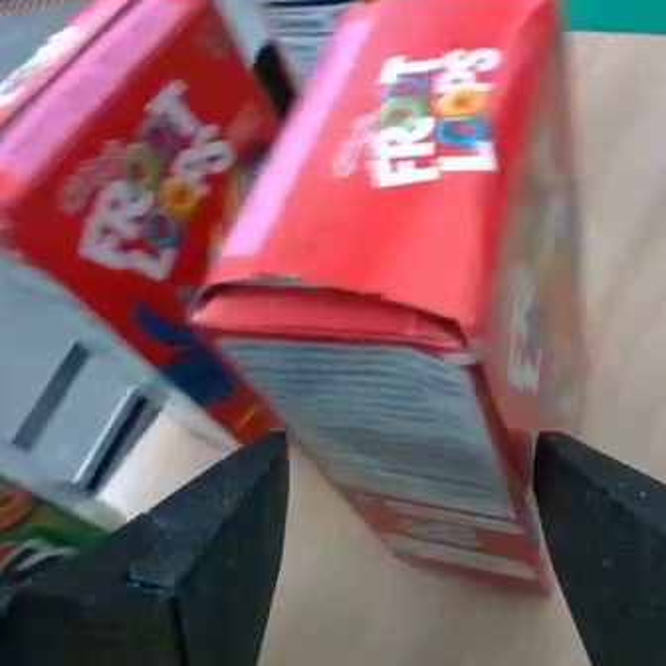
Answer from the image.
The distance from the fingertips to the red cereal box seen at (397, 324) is 37 millimeters.
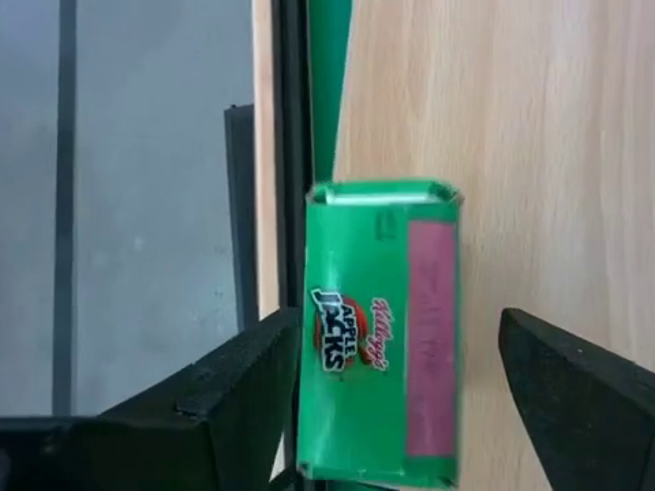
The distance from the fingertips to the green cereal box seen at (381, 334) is 7 millimeters.
